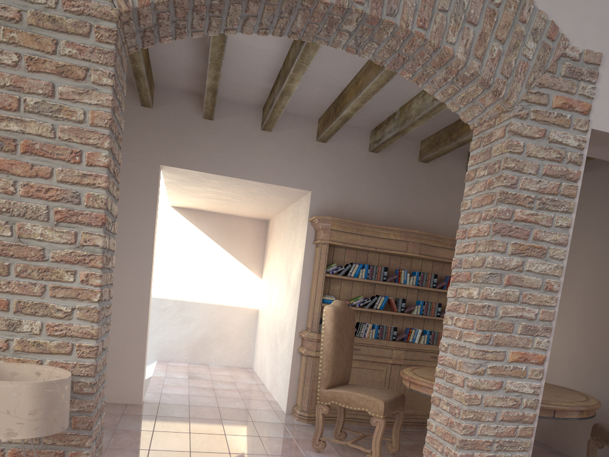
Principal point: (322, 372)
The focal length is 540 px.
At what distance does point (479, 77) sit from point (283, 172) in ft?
9.59

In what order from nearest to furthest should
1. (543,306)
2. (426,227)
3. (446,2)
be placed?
(446,2), (543,306), (426,227)

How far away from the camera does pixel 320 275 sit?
514 cm

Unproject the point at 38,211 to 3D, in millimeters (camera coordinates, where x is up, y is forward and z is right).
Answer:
(641, 2147, -1130)

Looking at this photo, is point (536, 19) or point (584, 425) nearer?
point (536, 19)

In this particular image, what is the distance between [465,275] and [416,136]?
9.95 ft

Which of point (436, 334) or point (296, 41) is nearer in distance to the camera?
point (296, 41)

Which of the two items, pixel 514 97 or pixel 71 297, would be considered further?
pixel 514 97

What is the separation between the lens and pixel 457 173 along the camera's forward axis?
5.59 metres

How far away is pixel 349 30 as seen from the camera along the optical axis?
97.7 inches

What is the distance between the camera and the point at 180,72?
4.41m

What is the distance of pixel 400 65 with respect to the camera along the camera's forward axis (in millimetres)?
2685

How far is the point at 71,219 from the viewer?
218 cm

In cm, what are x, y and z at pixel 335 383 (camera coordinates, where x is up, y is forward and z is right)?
(-9, 436, 10)

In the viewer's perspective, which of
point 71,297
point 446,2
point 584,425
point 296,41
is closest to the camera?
point 71,297

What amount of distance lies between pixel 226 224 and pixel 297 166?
2.98 metres

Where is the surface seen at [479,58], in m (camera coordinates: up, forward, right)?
(1.44, 2.47, 0.72)

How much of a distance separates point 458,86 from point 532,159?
516 mm

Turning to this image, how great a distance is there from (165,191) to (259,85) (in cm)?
361

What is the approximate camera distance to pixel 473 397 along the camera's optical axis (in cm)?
276

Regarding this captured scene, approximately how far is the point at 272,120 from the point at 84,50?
284 cm

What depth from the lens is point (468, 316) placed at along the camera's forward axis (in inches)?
111

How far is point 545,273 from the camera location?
2.74 m
